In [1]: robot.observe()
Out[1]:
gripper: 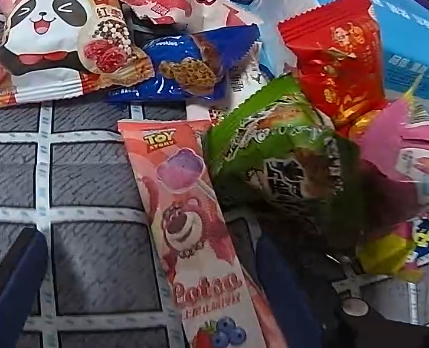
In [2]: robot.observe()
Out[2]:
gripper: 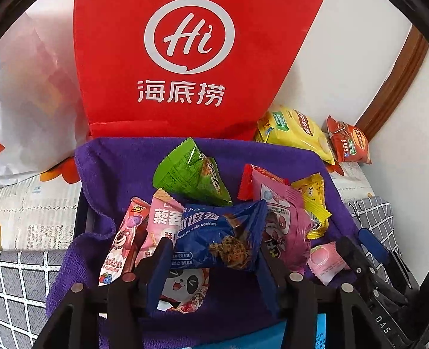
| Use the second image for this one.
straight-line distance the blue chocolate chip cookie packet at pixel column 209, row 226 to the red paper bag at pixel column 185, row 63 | 15.5 cm. |
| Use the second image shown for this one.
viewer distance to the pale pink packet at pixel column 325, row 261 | 17.2 cm. |
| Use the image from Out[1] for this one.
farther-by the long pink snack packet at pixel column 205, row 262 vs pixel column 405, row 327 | 4.6 cm. |
